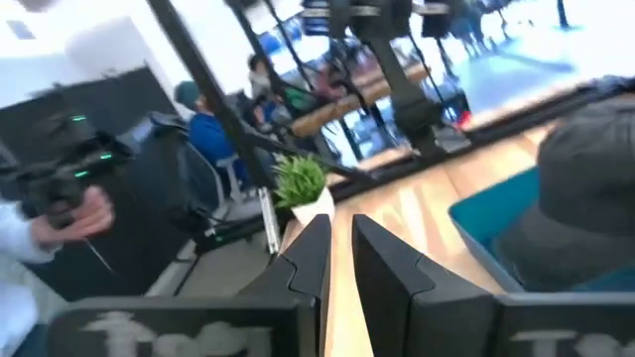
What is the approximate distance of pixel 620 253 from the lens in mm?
297

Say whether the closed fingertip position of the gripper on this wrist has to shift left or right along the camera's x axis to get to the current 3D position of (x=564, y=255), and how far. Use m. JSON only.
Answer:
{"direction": "right", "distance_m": 0.245}

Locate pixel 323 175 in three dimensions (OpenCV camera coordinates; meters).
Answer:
(0.018, -0.008, 0.675)

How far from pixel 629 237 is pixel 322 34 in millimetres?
380

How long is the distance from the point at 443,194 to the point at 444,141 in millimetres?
145

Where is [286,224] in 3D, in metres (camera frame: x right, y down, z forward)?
(-0.067, 0.106, 0.750)

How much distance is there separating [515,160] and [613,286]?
12.80 inches

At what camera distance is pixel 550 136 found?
36.1cm

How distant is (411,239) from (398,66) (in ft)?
1.167

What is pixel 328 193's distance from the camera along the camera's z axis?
0.659 m

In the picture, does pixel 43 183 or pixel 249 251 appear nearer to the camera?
pixel 43 183

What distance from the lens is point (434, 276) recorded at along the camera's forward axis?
0.065 metres

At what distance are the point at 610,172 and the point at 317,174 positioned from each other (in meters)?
0.435

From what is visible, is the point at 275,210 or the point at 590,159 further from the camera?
the point at 275,210

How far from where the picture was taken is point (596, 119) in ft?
1.067

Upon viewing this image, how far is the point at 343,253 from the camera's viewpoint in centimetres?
56.6

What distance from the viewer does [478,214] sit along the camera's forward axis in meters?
0.435

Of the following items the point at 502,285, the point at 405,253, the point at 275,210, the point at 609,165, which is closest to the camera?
the point at 405,253

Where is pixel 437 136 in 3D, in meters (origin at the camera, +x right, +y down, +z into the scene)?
(0.254, -0.089, 0.672)

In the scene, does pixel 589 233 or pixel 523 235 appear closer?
pixel 589 233

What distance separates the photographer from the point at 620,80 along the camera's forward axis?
1.940 ft

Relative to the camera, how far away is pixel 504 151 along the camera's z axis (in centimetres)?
60.2

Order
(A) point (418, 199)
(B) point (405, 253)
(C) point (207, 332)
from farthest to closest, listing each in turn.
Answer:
(A) point (418, 199) > (B) point (405, 253) > (C) point (207, 332)

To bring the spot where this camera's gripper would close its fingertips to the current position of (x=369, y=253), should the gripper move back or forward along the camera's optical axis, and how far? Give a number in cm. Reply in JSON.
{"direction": "back", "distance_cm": 2.6}

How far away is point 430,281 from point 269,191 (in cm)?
67.4

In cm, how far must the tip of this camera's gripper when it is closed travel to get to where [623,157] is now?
31.6

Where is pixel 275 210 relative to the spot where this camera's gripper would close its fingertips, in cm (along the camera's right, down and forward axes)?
(-10.1, 5.3, 62.2)
